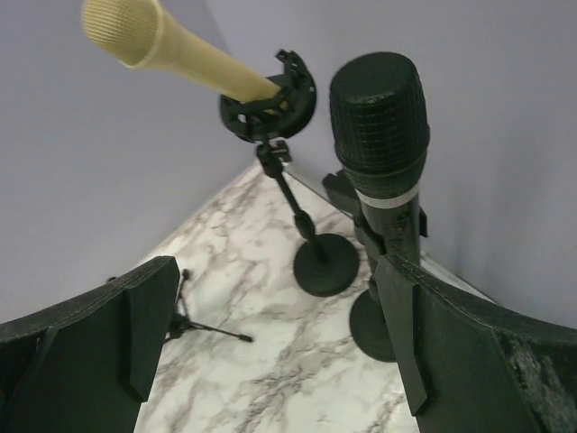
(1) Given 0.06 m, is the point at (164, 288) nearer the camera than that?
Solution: No
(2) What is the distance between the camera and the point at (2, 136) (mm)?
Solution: 473
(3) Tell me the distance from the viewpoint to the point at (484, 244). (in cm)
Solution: 43.8
